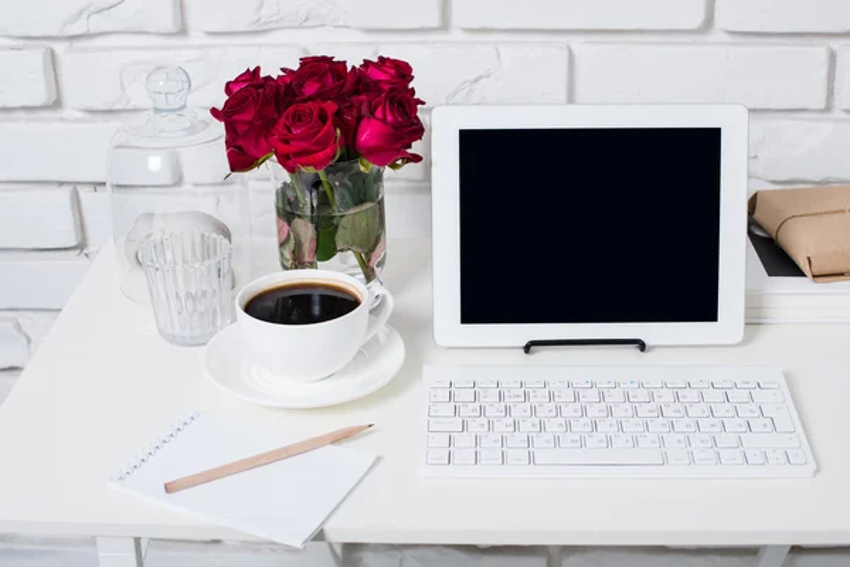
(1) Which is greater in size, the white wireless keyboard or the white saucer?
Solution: Probably the white wireless keyboard.
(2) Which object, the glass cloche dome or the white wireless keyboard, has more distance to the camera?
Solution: The glass cloche dome, it's more distant.
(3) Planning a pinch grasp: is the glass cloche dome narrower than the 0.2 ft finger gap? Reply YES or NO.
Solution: NO
